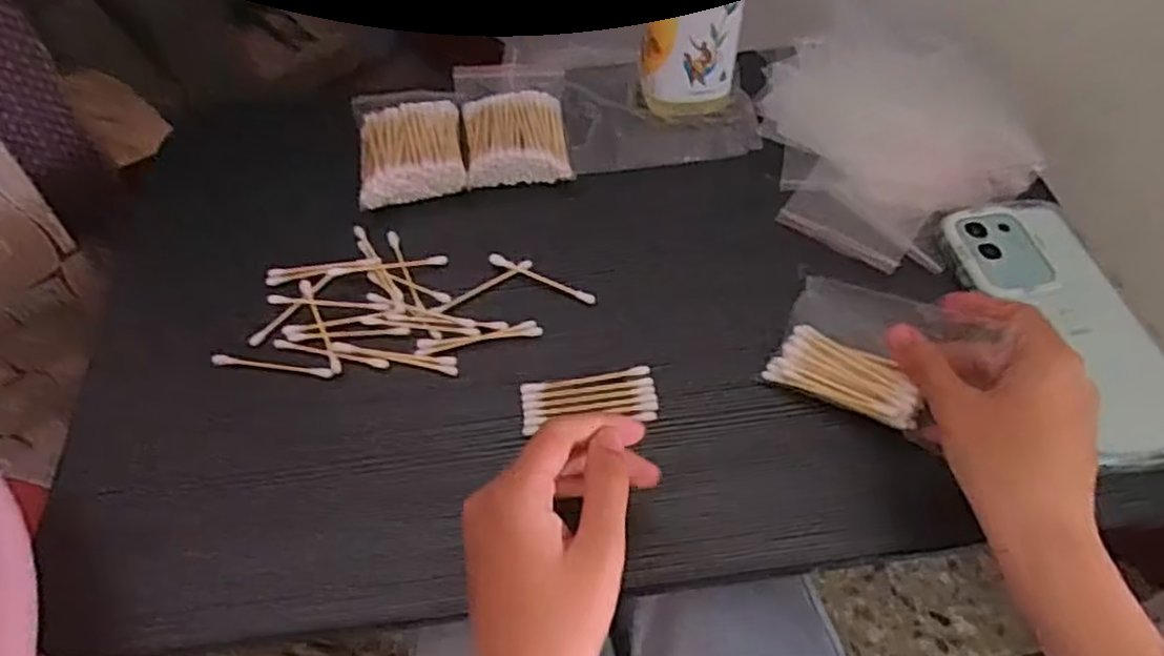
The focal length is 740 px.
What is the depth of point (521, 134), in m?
0.506
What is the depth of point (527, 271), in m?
0.438
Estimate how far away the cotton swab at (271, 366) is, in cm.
41.5
